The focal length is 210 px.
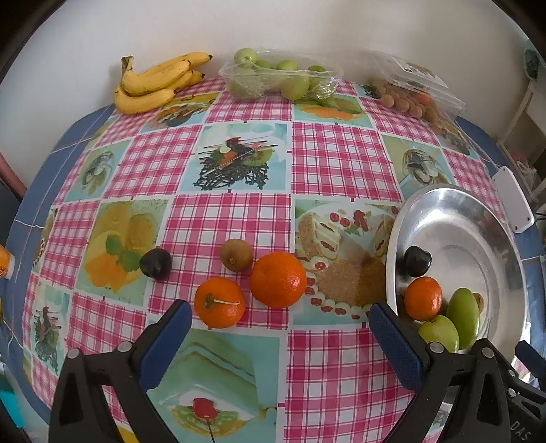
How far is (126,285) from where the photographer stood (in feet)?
0.539

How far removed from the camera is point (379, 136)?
10.05 inches

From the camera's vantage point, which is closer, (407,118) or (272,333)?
(272,333)

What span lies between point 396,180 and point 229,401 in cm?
27.7

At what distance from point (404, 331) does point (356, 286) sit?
9.2cm

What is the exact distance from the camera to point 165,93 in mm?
309

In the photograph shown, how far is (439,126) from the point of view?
290 millimetres

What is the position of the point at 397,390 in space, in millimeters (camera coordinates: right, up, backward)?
(103, -137, -112)

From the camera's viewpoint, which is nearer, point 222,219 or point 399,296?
point 399,296

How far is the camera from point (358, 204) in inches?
7.92

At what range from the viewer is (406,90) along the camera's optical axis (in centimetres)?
30.5

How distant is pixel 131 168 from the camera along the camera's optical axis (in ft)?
0.798

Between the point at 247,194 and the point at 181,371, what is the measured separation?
17.3cm

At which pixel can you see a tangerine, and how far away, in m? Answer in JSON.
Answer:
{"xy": [219, 302], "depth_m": 0.126}

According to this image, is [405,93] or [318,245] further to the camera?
[405,93]

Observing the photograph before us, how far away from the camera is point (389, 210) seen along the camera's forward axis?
0.649 feet

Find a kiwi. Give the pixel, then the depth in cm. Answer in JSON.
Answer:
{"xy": [236, 255], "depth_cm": 15.6}

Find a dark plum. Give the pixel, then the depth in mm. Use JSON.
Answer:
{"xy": [156, 263], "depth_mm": 154}

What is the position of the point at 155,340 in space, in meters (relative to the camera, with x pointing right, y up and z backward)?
(-0.048, -0.047, -0.067)

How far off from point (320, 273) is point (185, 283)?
11.4 centimetres

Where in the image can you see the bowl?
(483,216)
